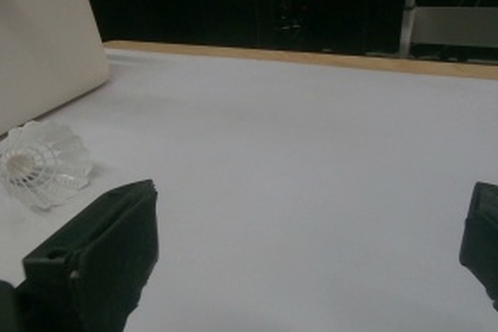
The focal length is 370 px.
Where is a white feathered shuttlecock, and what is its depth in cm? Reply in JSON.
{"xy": [44, 166], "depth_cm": 28.4}
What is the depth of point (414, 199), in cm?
24.3
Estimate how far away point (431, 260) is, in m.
0.20
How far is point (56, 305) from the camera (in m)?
0.06
